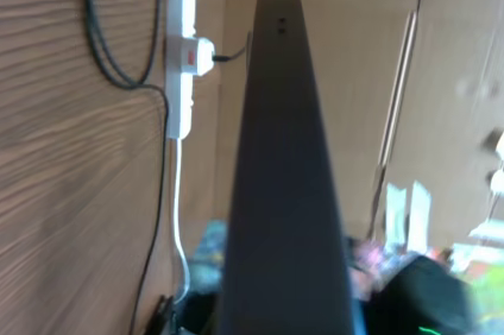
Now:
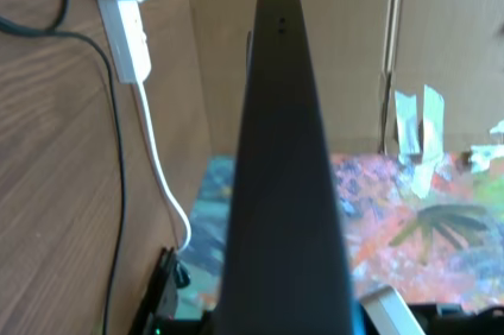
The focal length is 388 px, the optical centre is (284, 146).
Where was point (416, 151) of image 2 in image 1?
[402, 241]
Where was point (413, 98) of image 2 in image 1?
[403, 191]
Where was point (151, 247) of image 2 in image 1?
[153, 293]
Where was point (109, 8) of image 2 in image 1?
[174, 78]
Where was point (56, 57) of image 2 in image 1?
[134, 108]
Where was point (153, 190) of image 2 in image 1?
[167, 237]
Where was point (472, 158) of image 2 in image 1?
[452, 257]
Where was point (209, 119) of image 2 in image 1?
[216, 184]
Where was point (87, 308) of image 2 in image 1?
[103, 330]
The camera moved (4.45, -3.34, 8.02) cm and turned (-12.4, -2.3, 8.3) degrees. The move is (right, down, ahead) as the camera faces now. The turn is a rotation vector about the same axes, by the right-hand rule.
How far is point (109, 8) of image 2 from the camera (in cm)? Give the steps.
Same point in image 1: (174, 78)
Lens distortion: small
Corrected for the turn = (174, 78) rotated by (12.4, 2.3, -8.3) degrees = (169, 5)
Disparity in x = 169 − 109 = 60 px
Pixels from centre = 169 − 284 = -115 px
Depth = (focal length × move right − pixels from centre × move ahead) ÷ disparity = (388 × 4.45 − (-115) × 8.02) ÷ 60 = (1726.6 − (-922.3)) ÷ 60 = 2648.9 ÷ 60 = 44.1 cm
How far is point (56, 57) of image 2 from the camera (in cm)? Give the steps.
Same point in image 1: (134, 108)
Lens distortion: small
Corrected for the turn = (134, 108) rotated by (12.4, 2.3, -8.3) degrees = (136, 44)
Disparity in x = 136 − 56 = 80 px
Pixels from centre = 136 − 284 = -148 px
Depth = (focal length × move right − pixels from centre × move ahead) ÷ disparity = (388 × 4.45 − (-148) × 8.02) ÷ 80 = (1726.6 − (-1186.96)) ÷ 80 = 2913.56 ÷ 80 = 36.4 cm
